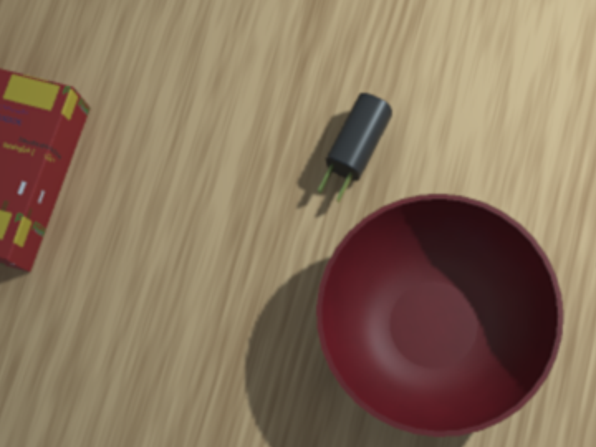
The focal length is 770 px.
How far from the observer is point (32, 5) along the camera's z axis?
543 mm

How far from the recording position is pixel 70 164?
0.51 metres

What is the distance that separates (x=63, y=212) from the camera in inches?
19.61

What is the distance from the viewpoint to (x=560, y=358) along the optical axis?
44.1 centimetres

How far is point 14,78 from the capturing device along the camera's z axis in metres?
0.49

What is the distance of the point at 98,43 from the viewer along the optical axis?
0.53 metres

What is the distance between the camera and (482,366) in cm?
43.8

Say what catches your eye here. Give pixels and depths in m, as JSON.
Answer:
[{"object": "charger", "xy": [358, 139], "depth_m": 0.465}, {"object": "bowl", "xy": [439, 315], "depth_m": 0.452}]
